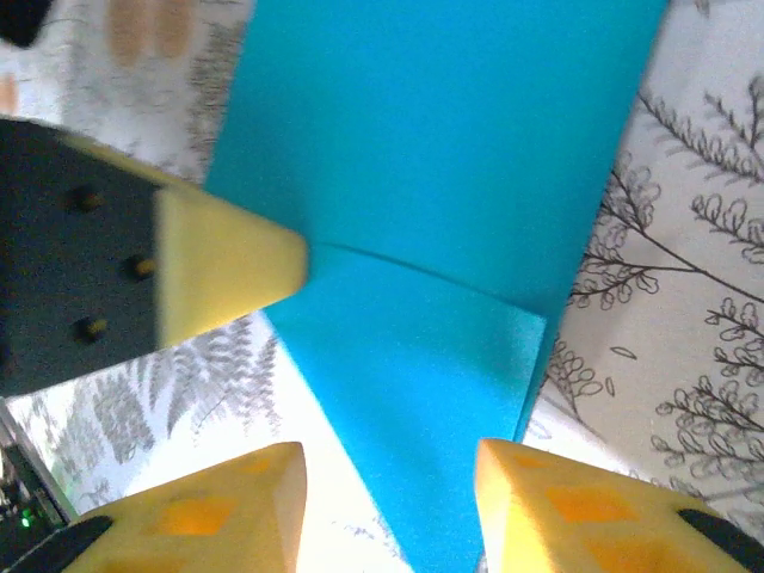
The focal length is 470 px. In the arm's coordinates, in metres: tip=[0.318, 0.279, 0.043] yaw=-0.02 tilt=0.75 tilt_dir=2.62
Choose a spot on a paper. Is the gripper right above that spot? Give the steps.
Paper: pixel (418, 359)
Going straight down, the gripper lands at: (464, 418)
Gap right in the picture ≈ -0.012 m
Gap up in the picture ≈ 0.014 m
Picture right, in the arm's axes = (cos(yaw), sin(yaw)) = (cos(-0.02), sin(-0.02)) = (1.000, -0.020)
Picture up, in the arm's axes = (-sin(yaw), cos(yaw)) = (0.020, 1.000)
Move = gap right × picture right + gap up × picture up = -0.012 × (1.000, -0.020) + 0.014 × (0.020, 1.000) = (-0.012, 0.014) m
Goal = tip + move = (0.318, 0.279) + (-0.012, 0.014) = (0.306, 0.293) m
Distance to move = √((-0.012)² + 0.014²) = 0.018 m
Lined up (within 0.02 m)? 0.018 < 0.02, so yes
